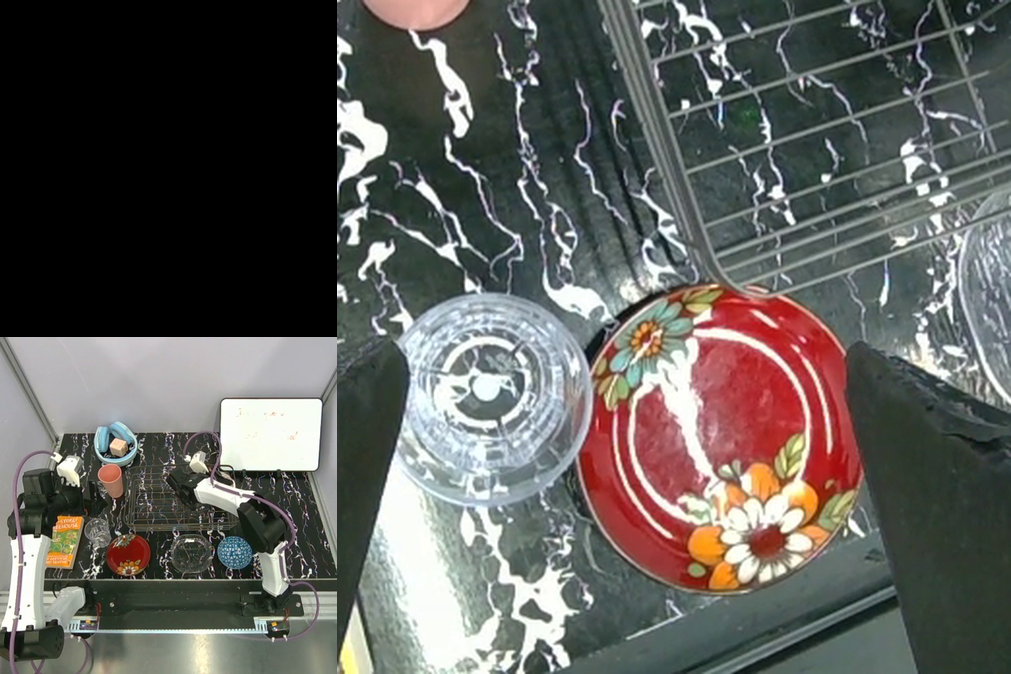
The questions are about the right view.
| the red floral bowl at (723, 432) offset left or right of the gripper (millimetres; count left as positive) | -46 |
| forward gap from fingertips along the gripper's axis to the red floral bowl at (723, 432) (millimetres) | 106 |
